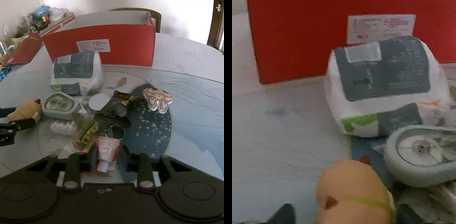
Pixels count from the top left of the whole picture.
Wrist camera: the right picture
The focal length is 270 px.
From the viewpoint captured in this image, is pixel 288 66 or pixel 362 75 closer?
pixel 362 75

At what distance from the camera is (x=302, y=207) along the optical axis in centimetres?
18.6

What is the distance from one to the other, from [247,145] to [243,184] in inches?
1.74

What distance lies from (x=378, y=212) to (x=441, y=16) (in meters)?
0.261

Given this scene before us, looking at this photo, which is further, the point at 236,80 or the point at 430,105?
the point at 236,80

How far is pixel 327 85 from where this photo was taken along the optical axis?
0.775 ft

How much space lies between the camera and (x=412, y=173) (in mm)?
172

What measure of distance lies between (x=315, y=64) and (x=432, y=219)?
20.8cm

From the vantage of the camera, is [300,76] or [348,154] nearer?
[348,154]

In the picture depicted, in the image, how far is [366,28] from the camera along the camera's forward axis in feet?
0.957

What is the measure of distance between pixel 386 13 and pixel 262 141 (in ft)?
0.613

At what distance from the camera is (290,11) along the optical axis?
25.6 cm

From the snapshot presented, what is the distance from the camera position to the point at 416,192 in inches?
7.71

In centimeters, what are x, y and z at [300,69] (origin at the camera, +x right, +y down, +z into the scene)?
(-5.0, -4.9, 30.6)

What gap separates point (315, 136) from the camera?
0.244m

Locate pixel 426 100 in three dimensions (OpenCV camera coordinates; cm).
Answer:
(7.7, -1.2, 24.8)

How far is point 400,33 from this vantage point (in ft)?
1.008

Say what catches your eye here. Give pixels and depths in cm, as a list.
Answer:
- orange pig toy (352, 218): 12.8 cm
- grey-green oval case (437, 155): 18.3 cm
- open red box (363, 19): 28.4 cm
